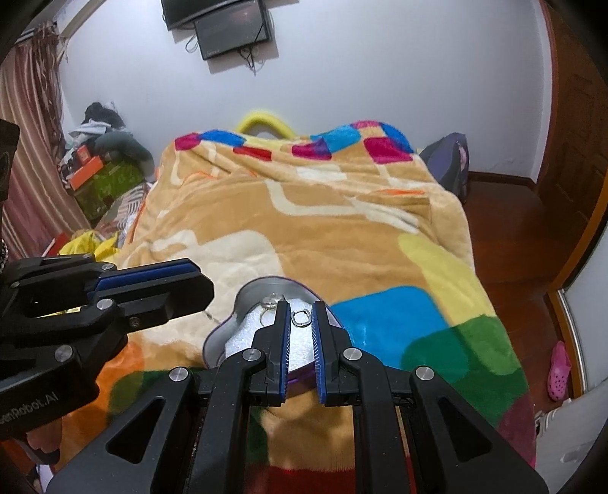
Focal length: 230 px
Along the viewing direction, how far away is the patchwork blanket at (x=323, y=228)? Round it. 28 cm
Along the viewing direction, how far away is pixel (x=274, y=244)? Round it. 27 cm
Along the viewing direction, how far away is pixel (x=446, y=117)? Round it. 103 cm
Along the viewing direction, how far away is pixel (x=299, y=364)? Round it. 13 cm
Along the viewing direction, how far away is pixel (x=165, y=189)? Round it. 54 cm
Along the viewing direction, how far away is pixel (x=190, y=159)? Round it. 56 cm
